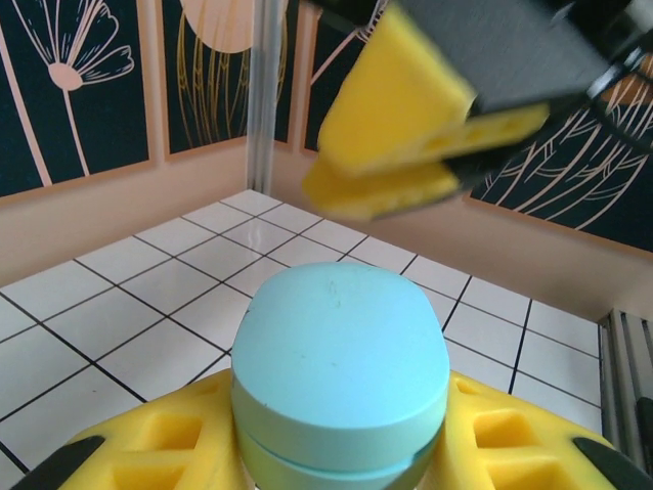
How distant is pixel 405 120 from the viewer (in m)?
0.10

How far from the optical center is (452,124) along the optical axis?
98 millimetres

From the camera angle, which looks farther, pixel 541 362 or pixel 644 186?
pixel 644 186

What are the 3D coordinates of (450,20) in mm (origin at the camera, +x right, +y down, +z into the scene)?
(31, -56, 100)

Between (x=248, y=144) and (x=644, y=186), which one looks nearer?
(x=644, y=186)

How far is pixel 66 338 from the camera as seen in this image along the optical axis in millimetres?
456

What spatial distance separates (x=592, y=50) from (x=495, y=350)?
19.11 inches

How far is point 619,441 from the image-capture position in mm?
437

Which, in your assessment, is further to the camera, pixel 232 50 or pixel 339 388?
pixel 232 50

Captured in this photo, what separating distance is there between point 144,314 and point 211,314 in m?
0.08

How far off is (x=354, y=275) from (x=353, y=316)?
1.3 centimetres

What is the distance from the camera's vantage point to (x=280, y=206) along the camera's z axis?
2.769 ft

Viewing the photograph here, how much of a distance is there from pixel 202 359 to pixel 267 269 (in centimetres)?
20.4

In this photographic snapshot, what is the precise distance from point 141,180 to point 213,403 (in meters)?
0.67

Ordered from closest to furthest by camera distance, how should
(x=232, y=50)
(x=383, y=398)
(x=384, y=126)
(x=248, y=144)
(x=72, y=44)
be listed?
(x=383, y=398), (x=384, y=126), (x=72, y=44), (x=232, y=50), (x=248, y=144)

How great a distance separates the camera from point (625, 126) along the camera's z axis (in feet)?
1.84

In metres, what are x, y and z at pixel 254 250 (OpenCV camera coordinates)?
(-0.121, 0.009, 0.678)

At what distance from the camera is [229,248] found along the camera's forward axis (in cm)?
67.1

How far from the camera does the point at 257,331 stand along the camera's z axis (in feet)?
0.23

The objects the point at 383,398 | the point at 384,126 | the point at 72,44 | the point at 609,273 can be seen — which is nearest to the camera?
the point at 383,398

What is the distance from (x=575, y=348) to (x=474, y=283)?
173mm

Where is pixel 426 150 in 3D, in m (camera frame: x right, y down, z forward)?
(0.028, -0.026, 0.113)

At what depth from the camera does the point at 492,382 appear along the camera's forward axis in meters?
0.49
